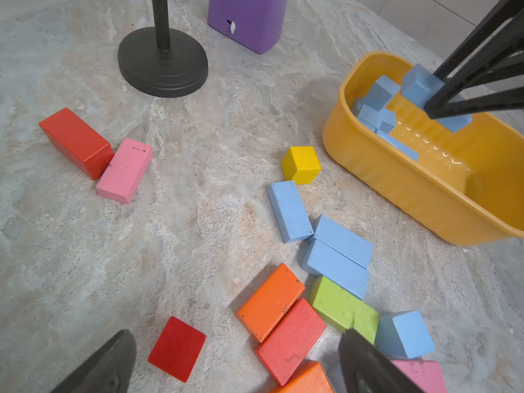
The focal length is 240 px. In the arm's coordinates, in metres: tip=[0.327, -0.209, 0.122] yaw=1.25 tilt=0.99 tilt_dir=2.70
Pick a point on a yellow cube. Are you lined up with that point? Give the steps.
Yellow cube: at (301, 164)
Spot straight below the gripper: (216, 338)
Gap right in the image: about 0.077 m
Gap up in the image: about 0.146 m
Image right, in the arm's axes = (cos(yaw), sin(yaw)) = (cos(1.25), sin(1.25)) = (0.315, 0.949)
Image up, in the arm's axes = (-sin(yaw), cos(yaw)) = (-0.949, 0.315)
Move = gap right * image right + gap up * image up = 0.077 * (0.315, 0.949) + 0.146 * (-0.949, 0.315) = (-0.114, 0.119) m
Goal = tip + move = (0.327, -0.209) + (-0.114, 0.119) = (0.213, -0.090) m
Distance to move = sqrt((-0.114)^2 + 0.119^2) = 0.165 m
Lined up (within 0.02 m)? 0.165 >= 0.02, so no
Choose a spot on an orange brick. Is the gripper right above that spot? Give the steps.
Orange brick: at (268, 305)
Spot straight below the gripper: (216, 338)
Gap right in the image: about 0.039 m
Gap up in the image: about 0.021 m
Image right, in the arm's axes = (cos(yaw), sin(yaw)) = (cos(1.25), sin(1.25)) = (0.315, 0.949)
Image up, in the arm's axes = (-sin(yaw), cos(yaw)) = (-0.949, 0.315)
Move = gap right * image right + gap up * image up = 0.039 * (0.315, 0.949) + 0.021 * (-0.949, 0.315) = (-0.008, 0.044) m
Goal = tip + move = (0.327, -0.209) + (-0.008, 0.044) = (0.319, -0.165) m
Distance to move = sqrt((-0.008)^2 + 0.044^2) = 0.045 m
Lined up (within 0.02 m)? 0.045 >= 0.02, so no
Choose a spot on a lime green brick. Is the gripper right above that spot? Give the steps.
Lime green brick: at (343, 309)
Spot straight below the gripper: (216, 338)
Gap right in the image: about 0.106 m
Gap up in the image: about 0.020 m
Image right, in the arm's axes = (cos(yaw), sin(yaw)) = (cos(1.25), sin(1.25)) = (0.315, 0.949)
Image up, in the arm's axes = (-sin(yaw), cos(yaw)) = (-0.949, 0.315)
Move = gap right * image right + gap up * image up = 0.106 * (0.315, 0.949) + 0.020 * (-0.949, 0.315) = (0.014, 0.107) m
Goal = tip + move = (0.327, -0.209) + (0.014, 0.107) = (0.341, -0.102) m
Distance to move = sqrt(0.014^2 + 0.107^2) = 0.108 m
Lined up (within 0.02 m)? 0.108 >= 0.02, so no
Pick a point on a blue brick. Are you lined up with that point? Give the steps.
Blue brick: at (294, 221)
Spot straight below the gripper: (216, 338)
Gap right in the image: about 0.069 m
Gap up in the image: about 0.093 m
Image right, in the arm's axes = (cos(yaw), sin(yaw)) = (cos(1.25), sin(1.25)) = (0.315, 0.949)
Image up, in the arm's axes = (-sin(yaw), cos(yaw)) = (-0.949, 0.315)
Move = gap right * image right + gap up * image up = 0.069 * (0.315, 0.949) + 0.093 * (-0.949, 0.315) = (-0.067, 0.095) m
Goal = tip + move = (0.327, -0.209) + (-0.067, 0.095) = (0.260, -0.114) m
Distance to move = sqrt((-0.067)^2 + 0.095^2) = 0.116 m
Lined up (within 0.02 m)? 0.116 >= 0.02, so no
